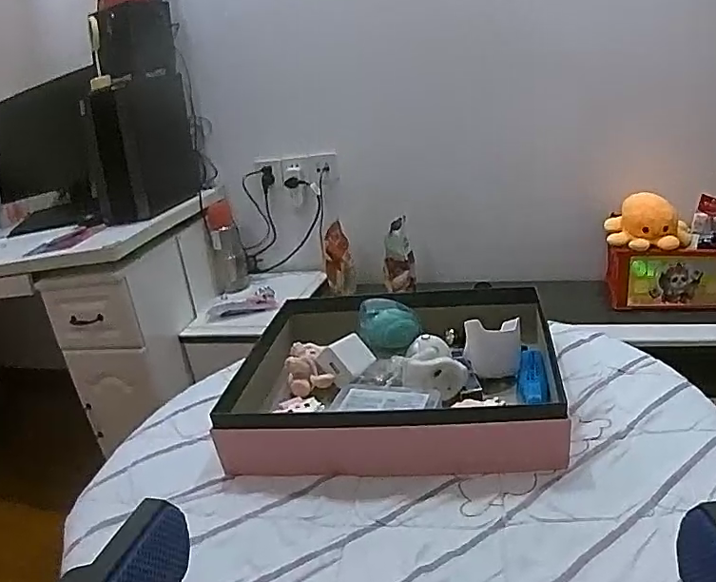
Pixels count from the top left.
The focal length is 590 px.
What is the distance between the camera and the spot at pixel x=212, y=16?
a) 3.0 meters
b) 0.8 meters
c) 0.4 meters
d) 1.6 meters
=> d
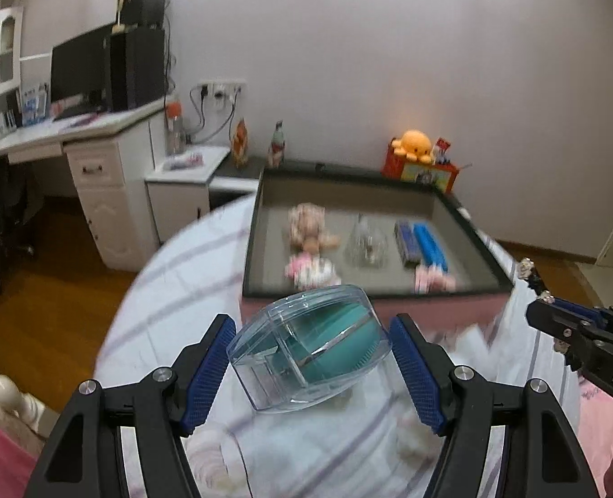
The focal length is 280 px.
What is the distance between the camera and the spot at pixel x=296, y=131?
a) 0.7 meters
b) 1.3 meters
=> b
